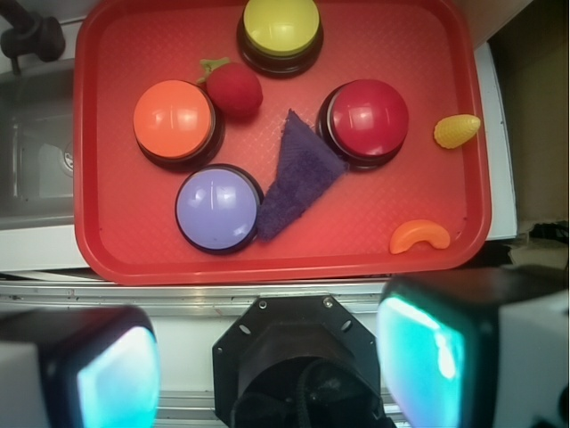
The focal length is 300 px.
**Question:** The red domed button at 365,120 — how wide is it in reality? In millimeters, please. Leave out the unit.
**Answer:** 73

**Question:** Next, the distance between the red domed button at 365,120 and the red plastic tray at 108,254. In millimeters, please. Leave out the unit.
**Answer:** 273

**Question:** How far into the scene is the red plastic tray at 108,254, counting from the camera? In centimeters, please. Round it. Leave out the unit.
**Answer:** 28

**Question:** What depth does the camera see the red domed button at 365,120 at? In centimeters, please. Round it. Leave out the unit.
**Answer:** 26

